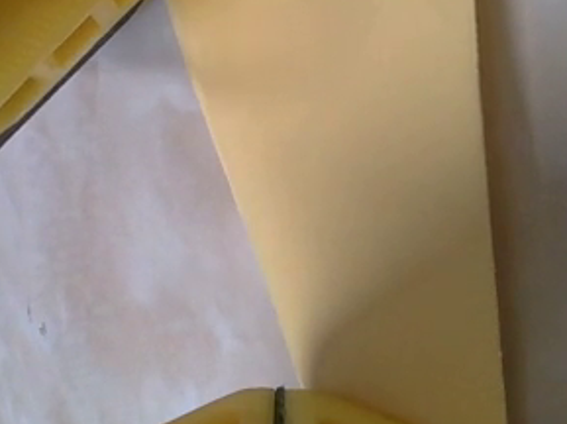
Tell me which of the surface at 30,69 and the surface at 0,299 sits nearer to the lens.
surface at 30,69
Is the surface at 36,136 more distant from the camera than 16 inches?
no
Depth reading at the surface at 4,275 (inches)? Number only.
8.3
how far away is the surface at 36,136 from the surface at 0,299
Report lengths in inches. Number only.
2.5
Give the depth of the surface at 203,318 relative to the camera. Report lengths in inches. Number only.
4.9
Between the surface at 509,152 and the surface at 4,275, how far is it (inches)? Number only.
6.7
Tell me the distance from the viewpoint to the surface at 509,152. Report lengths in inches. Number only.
2.8
